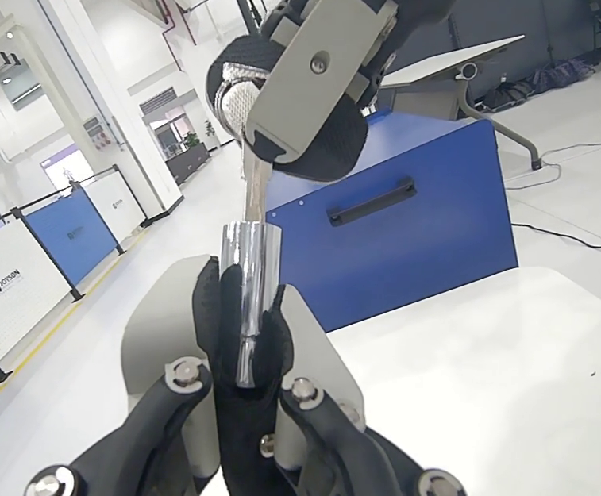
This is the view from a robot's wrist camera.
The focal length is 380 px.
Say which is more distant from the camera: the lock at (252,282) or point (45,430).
point (45,430)

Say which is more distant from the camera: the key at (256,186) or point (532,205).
point (532,205)

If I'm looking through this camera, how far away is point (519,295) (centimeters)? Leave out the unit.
56.5

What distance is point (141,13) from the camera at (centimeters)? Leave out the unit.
660.2

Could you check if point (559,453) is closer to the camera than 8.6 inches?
No.

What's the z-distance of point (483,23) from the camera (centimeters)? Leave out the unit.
363.8

